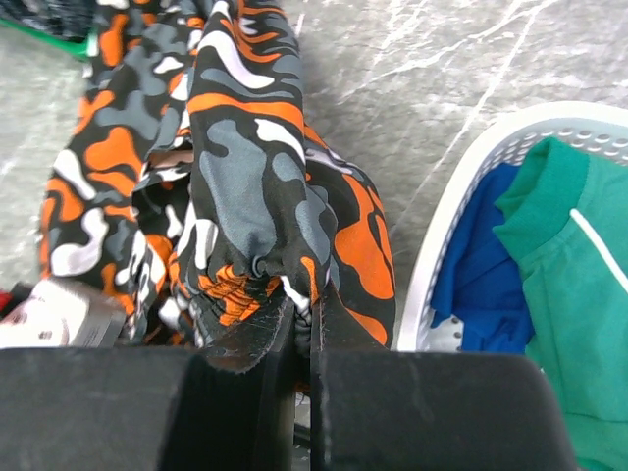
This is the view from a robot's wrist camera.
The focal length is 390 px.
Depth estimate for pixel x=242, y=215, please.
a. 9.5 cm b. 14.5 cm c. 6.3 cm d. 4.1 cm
b
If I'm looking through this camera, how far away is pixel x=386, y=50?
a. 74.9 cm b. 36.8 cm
b
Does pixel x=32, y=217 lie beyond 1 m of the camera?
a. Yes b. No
b
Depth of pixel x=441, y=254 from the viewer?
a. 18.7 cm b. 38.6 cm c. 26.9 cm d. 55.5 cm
c
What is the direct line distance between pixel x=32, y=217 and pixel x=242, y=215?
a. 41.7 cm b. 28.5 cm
a
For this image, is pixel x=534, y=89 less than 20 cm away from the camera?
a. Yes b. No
b
